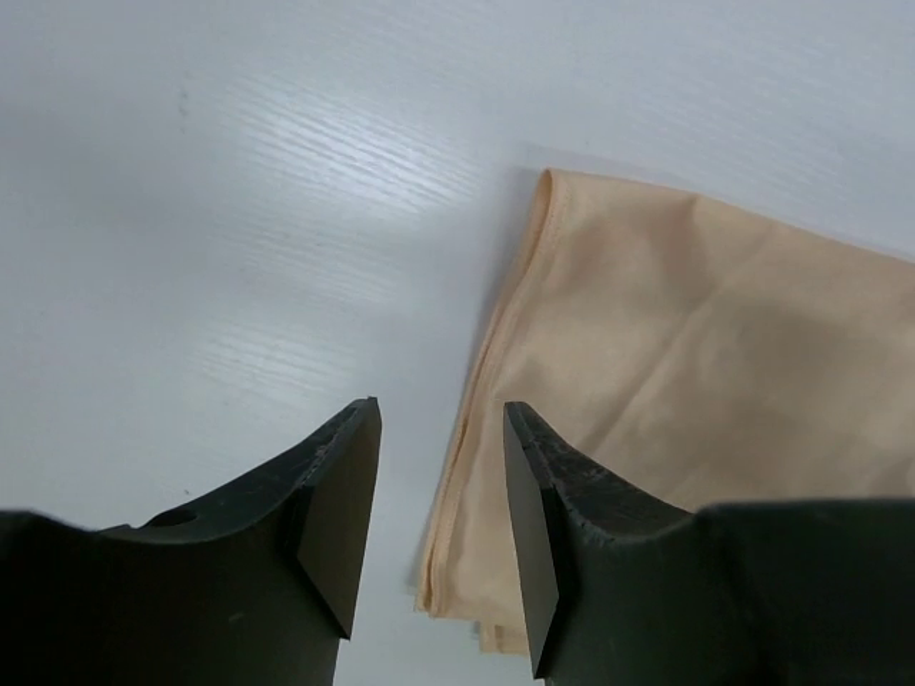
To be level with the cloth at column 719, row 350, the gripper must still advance 0.093 metres.
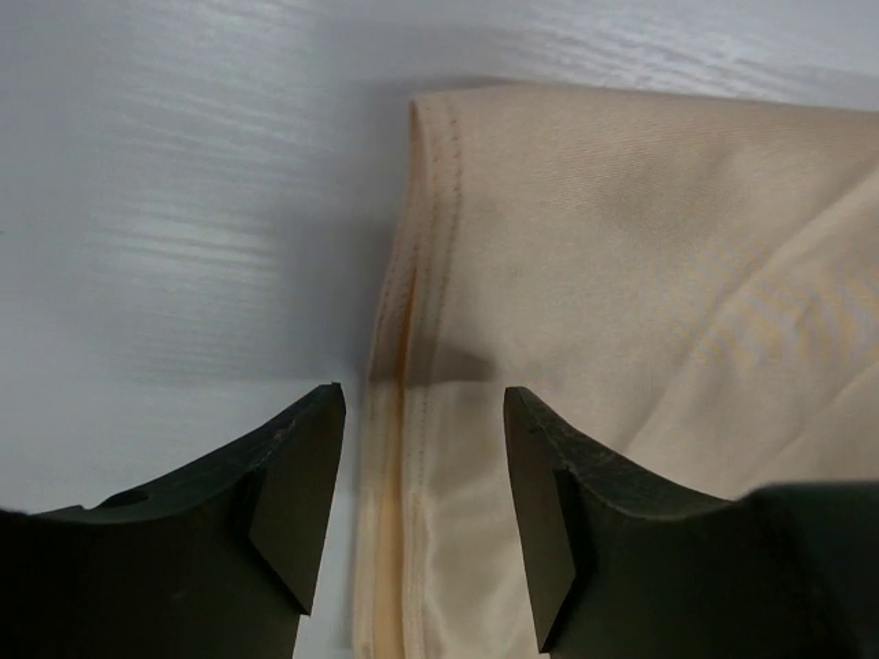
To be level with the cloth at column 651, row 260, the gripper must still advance 0.028 metres.
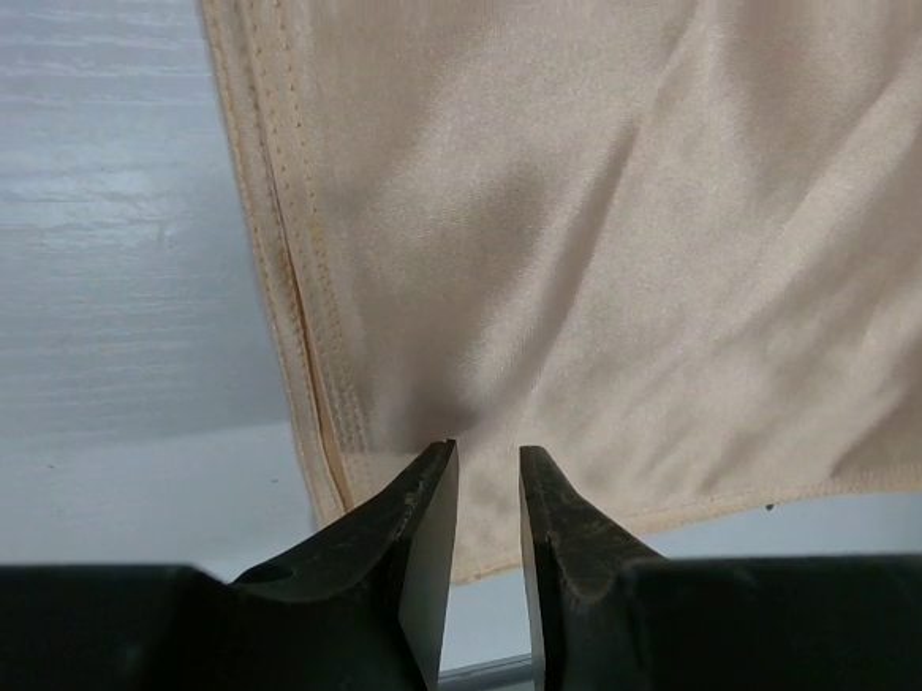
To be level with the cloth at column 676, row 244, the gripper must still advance 0.042 metres.
